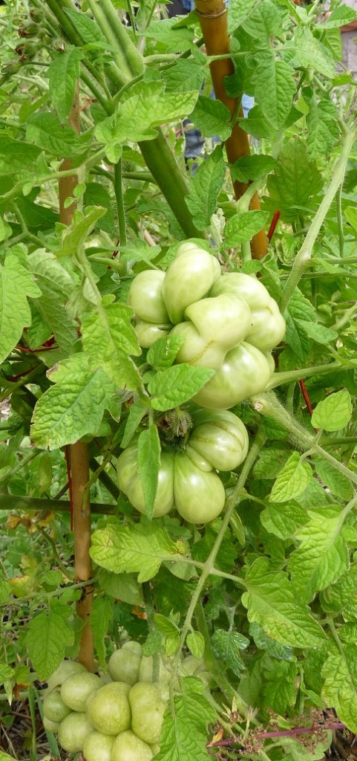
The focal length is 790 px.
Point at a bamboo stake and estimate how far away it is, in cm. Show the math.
Pixel: (82, 454)
Endpoints: (76, 89), (90, 669)
Size in pixels = √((90 − 76)² + (669 − 89)²) = 580 px
Real size ≈ 44.2 cm
Distance = focal length × real size ÷ size in pixels = 790 × 44.2 ÷ 580 = 60.2 cm
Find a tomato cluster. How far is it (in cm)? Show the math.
Pixel: (210, 322)
Endpoints: (156, 270), (268, 380)
Size in pixels = √((268 − 156)² + (380 − 270)²) = 157 px
Real size ≈ 8.8 cm
Distance = focal length × real size ÷ size in pixels = 790 × 8.8 ÷ 157 = 44.3 cm
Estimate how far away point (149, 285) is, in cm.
45.3
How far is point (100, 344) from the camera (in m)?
0.397
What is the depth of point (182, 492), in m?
0.476
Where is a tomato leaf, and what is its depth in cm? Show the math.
Pixel: (133, 548)
Endpoints: (91, 548), (183, 550)
Size in pixels = √((183 − 91)² + (550 − 548)²) = 92 px
Real size ≈ 6.0 cm
Distance = focal length × real size ÷ size in pixels = 790 × 6.0 ÷ 92 = 51.5 cm
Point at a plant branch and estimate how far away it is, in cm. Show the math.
Pixel: (217, 545)
Endpoints: (171, 684), (260, 433)
Size in pixels = √((260 − 171)² + (684 − 433)²) = 266 px
Real size ≈ 18.1 cm
Distance = focal length × real size ÷ size in pixels = 790 × 18.1 ÷ 266 = 53.8 cm
